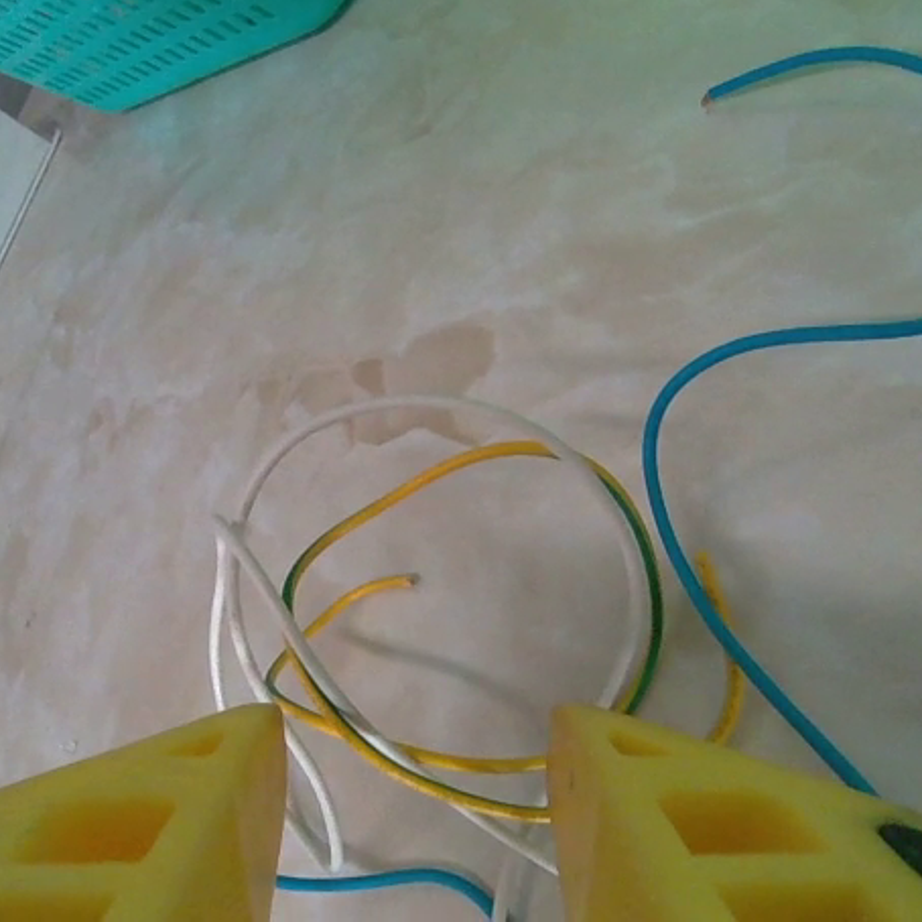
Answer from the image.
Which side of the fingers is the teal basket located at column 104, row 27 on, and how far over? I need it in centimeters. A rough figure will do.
11 centimeters left

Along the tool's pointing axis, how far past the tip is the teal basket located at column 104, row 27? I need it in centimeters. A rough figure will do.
~26 centimeters

